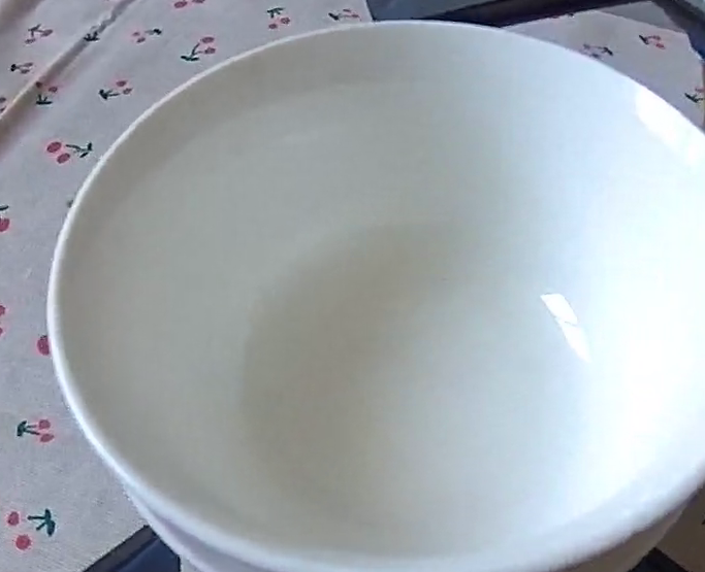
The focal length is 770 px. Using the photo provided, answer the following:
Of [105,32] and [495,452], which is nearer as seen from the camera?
[495,452]

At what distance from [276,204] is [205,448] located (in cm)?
4.8

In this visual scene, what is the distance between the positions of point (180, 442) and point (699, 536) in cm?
12.9

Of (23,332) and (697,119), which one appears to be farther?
(697,119)

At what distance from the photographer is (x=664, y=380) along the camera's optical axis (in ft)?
0.385

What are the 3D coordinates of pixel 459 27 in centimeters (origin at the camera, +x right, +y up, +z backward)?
(2.0, 4.9, -13.8)

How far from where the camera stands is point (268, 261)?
0.146m

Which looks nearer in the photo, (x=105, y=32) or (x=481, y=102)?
(x=481, y=102)

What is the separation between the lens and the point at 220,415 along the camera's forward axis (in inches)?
5.19

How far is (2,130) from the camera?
0.275m

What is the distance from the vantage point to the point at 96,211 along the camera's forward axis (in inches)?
4.73

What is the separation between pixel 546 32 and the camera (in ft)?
1.032

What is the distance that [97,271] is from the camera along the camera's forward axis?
0.118 meters

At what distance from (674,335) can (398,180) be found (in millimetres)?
61

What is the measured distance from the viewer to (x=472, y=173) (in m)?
0.147

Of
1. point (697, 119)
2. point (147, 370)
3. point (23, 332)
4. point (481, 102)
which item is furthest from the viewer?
point (697, 119)

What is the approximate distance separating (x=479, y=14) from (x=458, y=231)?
2.09 inches

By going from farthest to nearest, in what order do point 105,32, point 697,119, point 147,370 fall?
point 105,32 → point 697,119 → point 147,370

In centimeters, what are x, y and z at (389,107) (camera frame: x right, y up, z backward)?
(0.7, 3.4, -14.5)

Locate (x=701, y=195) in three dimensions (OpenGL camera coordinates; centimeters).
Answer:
(5.6, 1.6, -11.5)

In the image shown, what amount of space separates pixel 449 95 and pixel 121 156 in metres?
0.061

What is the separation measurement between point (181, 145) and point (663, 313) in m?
0.088

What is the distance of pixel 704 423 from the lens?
3.71 inches
